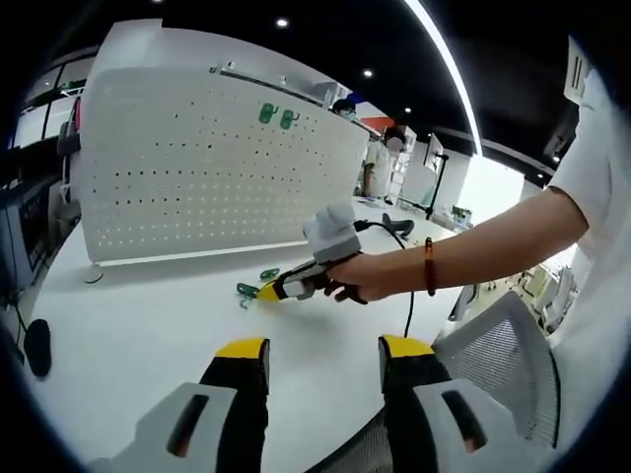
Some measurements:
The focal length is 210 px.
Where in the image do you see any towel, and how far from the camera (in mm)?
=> Towel not found.
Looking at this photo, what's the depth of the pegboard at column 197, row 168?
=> ~321 millimeters.
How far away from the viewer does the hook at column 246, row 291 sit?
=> ~333 millimeters.
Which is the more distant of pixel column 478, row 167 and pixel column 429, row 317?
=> Pixel column 478, row 167.
